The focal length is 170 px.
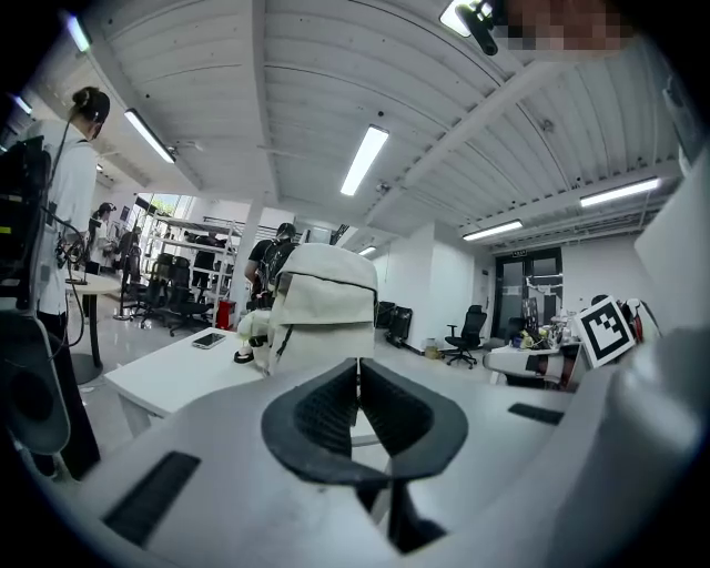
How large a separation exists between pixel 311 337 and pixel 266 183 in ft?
11.322

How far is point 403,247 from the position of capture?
4116 mm

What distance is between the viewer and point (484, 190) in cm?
202.9

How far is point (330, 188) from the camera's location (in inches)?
110.34

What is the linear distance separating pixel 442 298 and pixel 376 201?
7.653ft

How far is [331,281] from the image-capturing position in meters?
0.480

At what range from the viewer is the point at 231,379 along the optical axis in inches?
13.44

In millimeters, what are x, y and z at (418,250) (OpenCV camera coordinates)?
(1398, -655, 3571)

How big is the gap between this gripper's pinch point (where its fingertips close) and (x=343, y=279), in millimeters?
399

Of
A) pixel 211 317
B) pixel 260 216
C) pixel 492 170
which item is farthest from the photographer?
pixel 260 216

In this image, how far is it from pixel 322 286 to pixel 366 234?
4469mm

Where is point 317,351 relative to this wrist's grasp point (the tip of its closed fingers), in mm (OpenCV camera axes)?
(-98, 115, 260)

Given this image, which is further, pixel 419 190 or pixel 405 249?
pixel 405 249

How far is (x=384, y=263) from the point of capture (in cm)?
484.5

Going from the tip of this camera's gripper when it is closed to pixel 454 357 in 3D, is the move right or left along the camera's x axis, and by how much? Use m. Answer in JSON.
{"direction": "right", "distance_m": 1.741}

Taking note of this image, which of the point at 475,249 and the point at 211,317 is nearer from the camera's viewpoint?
the point at 211,317

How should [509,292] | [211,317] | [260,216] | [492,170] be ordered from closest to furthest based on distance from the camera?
[492,170] < [211,317] < [260,216] < [509,292]

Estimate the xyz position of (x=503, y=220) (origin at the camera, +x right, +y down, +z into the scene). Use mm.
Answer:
(2715, -1097, 2410)

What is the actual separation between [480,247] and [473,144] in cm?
316.0

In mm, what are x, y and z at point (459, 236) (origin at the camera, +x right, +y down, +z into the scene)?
(2373, -977, 3416)

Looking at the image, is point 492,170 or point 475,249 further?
point 475,249

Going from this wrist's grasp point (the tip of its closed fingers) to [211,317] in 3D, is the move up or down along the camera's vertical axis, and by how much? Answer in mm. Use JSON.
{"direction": "down", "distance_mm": 603}

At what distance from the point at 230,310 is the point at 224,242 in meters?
1.230

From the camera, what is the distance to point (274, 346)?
1.138 feet

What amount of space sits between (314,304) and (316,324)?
0.053m

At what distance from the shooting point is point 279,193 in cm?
293.3

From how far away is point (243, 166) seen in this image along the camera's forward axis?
220.3 centimetres
